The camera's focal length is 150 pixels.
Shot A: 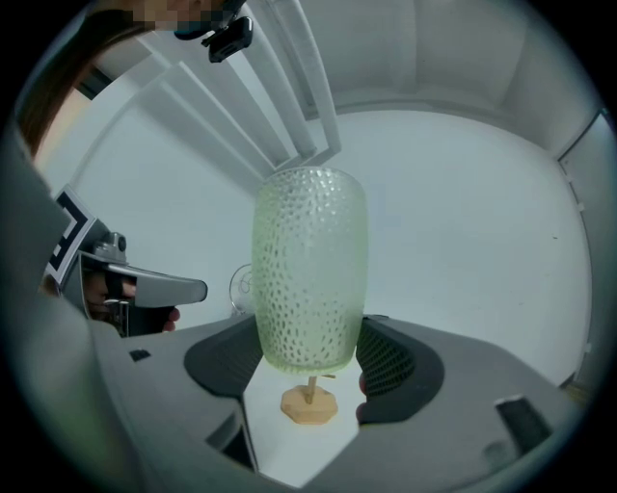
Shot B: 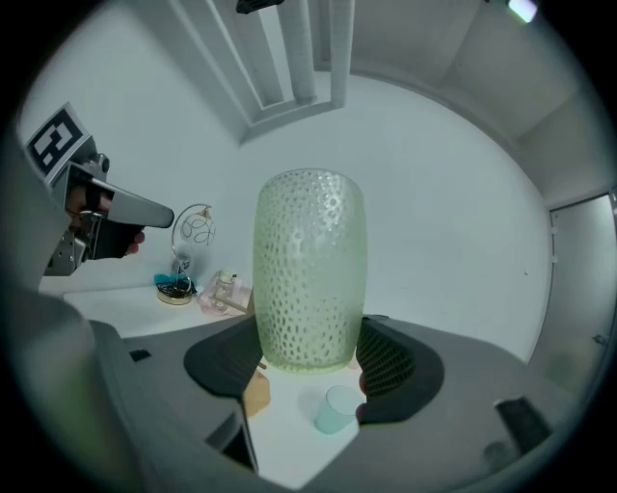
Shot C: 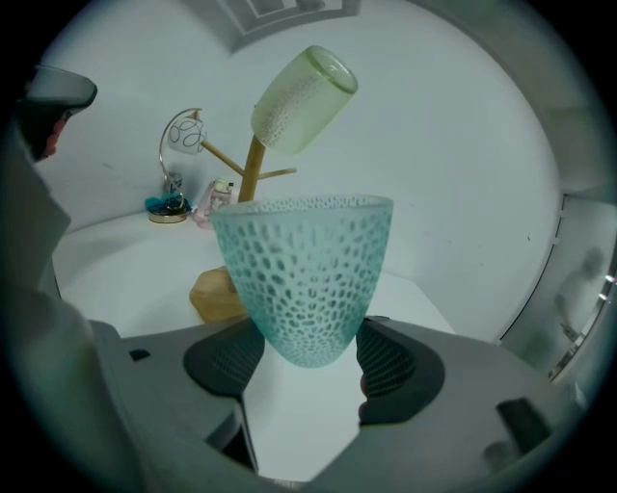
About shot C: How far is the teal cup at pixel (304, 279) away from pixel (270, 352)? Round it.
~20 cm
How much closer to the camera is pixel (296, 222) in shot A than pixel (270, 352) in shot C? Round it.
10 cm
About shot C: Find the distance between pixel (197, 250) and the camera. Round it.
~33 cm
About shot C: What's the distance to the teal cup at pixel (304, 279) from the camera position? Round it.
~5 cm
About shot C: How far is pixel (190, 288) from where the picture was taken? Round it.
~22 cm
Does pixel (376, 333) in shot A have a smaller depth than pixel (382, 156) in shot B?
Yes
